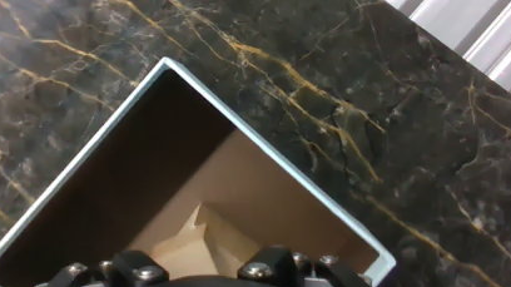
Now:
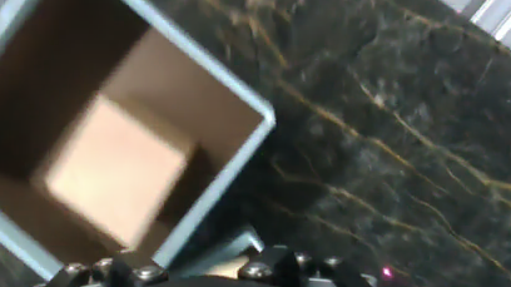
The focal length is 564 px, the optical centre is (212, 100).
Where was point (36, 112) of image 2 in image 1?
[103, 219]
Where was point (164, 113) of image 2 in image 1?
[244, 227]
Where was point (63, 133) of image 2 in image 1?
[130, 244]
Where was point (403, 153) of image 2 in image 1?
[502, 281]
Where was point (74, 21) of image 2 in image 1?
[151, 124]
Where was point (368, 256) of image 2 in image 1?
out of view
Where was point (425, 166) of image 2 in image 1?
out of view
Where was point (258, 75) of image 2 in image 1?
[347, 190]
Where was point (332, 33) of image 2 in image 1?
[428, 149]
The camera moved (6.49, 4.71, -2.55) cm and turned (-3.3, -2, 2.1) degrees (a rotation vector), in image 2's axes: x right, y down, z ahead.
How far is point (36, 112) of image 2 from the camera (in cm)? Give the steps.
Match in image 1: (103, 219)
Lens distortion: small
With the camera's turn undone = (103, 219) rotated by (3.3, 2, -2.1) degrees = (128, 188)
Disparity in x = 128 - 36 = 92 px
Pixels from centre = 128 - 212 = -84 px
Depth = (focal length * move right - pixels from centre * move ahead) / disparity = (564 * 6.49 - (-84) * (-2.55)) / 92 = (3660.36 - 214.2) / 92 = 3446.16 / 92 = 37.5 cm
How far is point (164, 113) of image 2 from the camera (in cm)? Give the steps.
Match in image 1: (244, 227)
Lens distortion: small
With the camera's turn undone = (244, 227) rotated by (3.3, 2, -2.1) degrees = (267, 192)
Disparity in x = 267 - 164 = 103 px
Pixels from centre = 267 - 212 = 55 px
Depth = (focal length * move right - pixels from centre * move ahead) / disparity = (564 * 6.49 - 55 * (-2.55)) / 103 = (3660.36 - (-140.25)) / 103 = 3800.61 / 103 = 36.9 cm
